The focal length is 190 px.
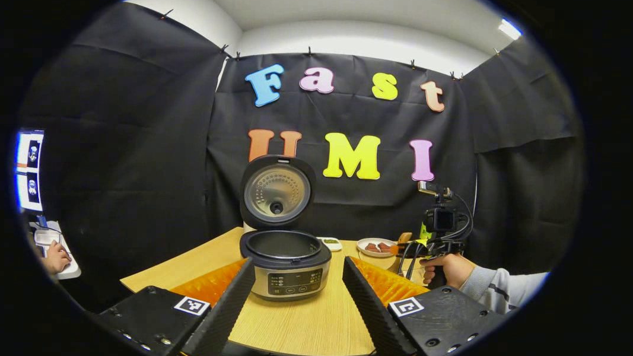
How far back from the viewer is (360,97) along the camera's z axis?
3.470 ft

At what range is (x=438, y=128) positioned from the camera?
41.12 inches

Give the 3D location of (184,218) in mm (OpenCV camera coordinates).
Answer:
(-741, 261, 859)

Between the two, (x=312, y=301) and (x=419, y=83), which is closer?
(x=312, y=301)

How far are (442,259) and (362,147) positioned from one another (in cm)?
85.9

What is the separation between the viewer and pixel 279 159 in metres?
0.502

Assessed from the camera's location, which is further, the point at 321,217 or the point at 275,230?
the point at 321,217

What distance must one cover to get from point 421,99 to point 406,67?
1.098 feet

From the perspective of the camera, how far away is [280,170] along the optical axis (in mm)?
524

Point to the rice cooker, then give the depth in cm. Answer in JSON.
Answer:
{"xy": [285, 262], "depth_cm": 36.0}

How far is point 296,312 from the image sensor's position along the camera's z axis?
1.043 feet

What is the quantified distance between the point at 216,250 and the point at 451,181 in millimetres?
1348

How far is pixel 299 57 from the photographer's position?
105.9cm

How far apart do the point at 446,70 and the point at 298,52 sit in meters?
1.274

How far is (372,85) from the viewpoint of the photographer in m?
1.064

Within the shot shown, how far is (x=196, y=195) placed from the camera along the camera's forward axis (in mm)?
949

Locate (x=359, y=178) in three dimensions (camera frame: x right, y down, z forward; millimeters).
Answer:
(246, 2, 1055)

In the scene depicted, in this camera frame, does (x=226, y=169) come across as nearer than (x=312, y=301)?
No
